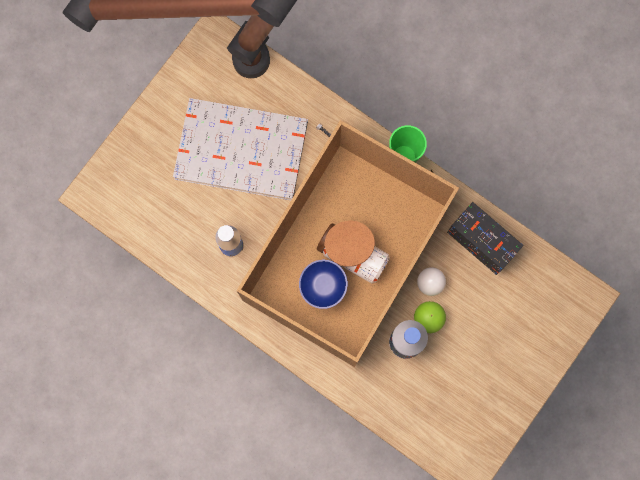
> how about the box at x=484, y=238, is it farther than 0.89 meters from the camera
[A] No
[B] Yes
[B] Yes
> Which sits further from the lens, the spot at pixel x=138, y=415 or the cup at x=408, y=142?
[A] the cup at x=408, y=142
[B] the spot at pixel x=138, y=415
[B] the spot at pixel x=138, y=415
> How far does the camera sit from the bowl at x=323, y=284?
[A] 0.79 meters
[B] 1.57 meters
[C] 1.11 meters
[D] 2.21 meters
[D] 2.21 meters
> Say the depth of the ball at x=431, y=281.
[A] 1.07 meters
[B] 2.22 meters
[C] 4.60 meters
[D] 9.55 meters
[B] 2.22 meters
